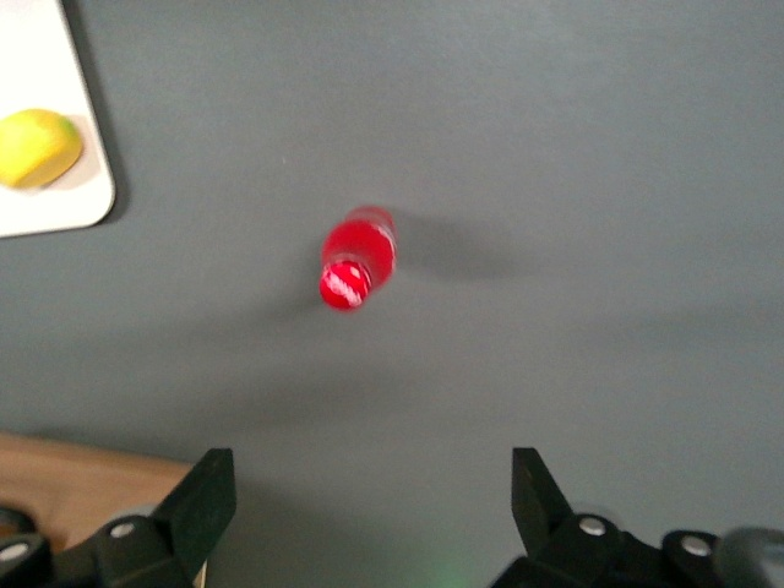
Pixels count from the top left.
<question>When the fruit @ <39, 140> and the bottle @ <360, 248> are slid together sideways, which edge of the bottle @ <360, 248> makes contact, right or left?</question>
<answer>left</answer>
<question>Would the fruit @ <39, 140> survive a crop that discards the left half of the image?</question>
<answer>no</answer>
